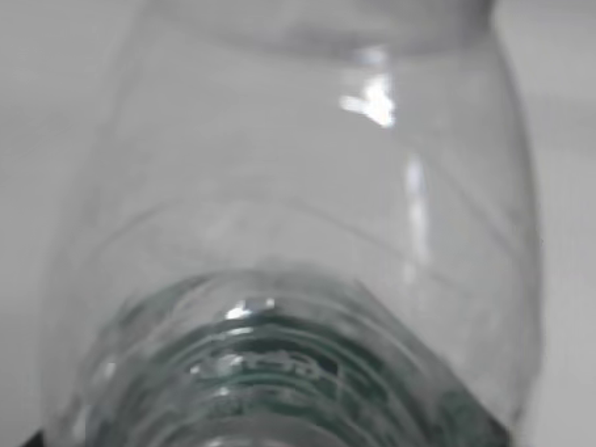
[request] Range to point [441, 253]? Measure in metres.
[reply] Around 0.274 metres.
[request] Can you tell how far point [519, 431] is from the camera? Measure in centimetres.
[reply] Depth: 21.0 centimetres.
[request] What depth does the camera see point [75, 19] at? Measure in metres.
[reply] Approximately 0.405 metres.
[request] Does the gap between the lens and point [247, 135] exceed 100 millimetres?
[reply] yes
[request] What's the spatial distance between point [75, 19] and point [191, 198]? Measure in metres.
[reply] 0.191 metres or so.
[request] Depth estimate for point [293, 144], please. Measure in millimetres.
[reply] The camera is 330 millimetres from point [293, 144].
